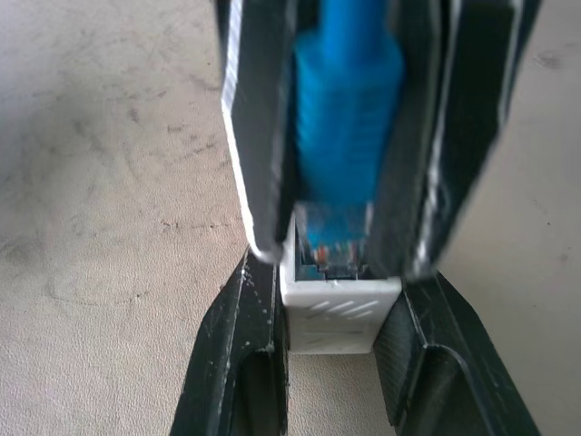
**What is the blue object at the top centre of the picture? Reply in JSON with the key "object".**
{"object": "network cable with a blue boot"}

**closest to cam between the point at (61,102) and the coupler @ (339,309)?**
The coupler @ (339,309)

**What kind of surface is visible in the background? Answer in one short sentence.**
It is a pale, lightly textured surface with dark scuffs and marks.

**Compute the depth of the point at (443,303) in camera coordinates. Measure in cm.**
About 7 cm

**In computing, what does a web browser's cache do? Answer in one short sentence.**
It stores copies of web files locally so that pages can load faster on later visits.

**Let me check the distance from the point at (162,187) to the coupler @ (339,309). Measure in cm.**
About 7 cm

**Which is closest to the camera between the point at (162,187) and the point at (302,301)?**
The point at (302,301)

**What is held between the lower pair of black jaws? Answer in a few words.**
A small white coupler.

